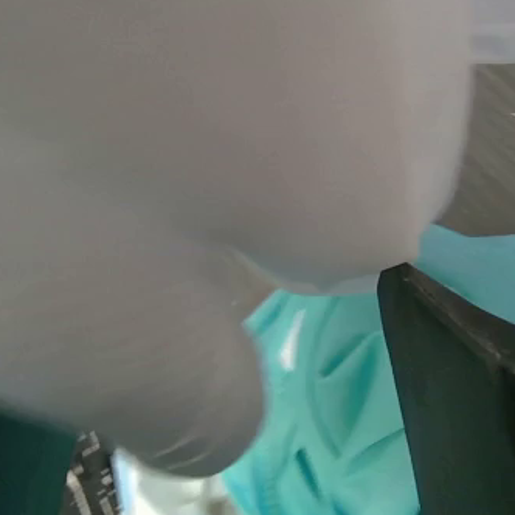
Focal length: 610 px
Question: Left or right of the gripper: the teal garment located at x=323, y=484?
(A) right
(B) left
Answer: A

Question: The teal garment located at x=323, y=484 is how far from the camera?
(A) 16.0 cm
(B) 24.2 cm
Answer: B

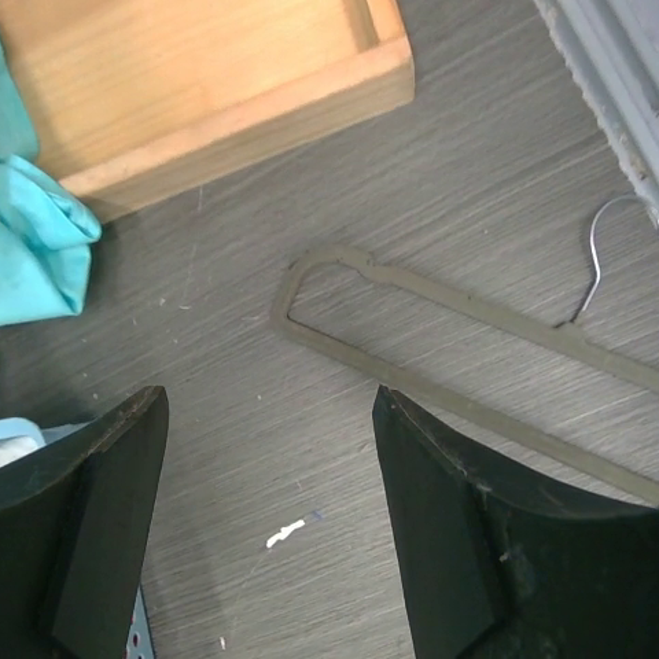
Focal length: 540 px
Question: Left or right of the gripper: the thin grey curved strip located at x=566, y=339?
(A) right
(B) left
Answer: A

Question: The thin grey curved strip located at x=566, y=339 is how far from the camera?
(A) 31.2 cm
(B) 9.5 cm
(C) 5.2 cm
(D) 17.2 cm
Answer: A

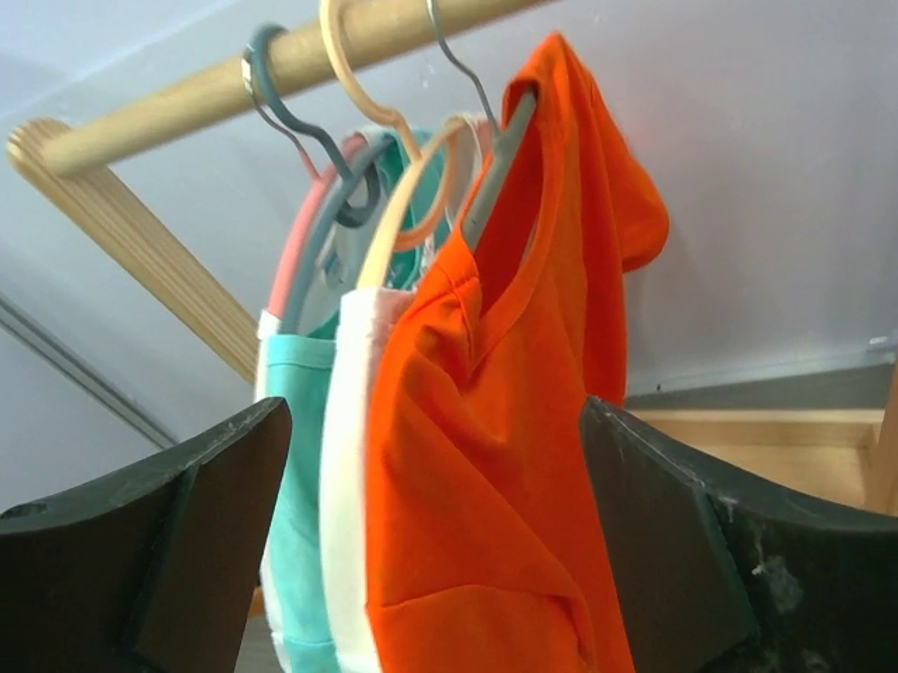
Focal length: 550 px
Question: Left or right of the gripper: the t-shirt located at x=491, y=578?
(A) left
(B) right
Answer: B

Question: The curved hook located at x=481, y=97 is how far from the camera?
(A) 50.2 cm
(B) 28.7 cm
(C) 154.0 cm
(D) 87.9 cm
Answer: A

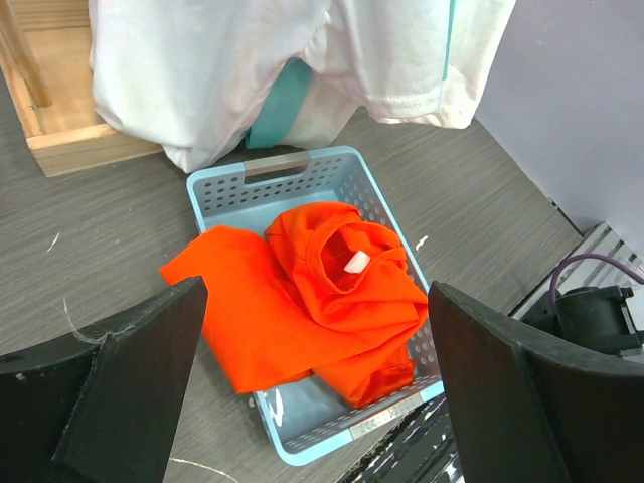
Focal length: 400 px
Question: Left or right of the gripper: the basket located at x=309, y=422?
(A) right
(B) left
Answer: B

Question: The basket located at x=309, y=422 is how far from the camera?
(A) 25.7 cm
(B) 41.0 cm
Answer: B

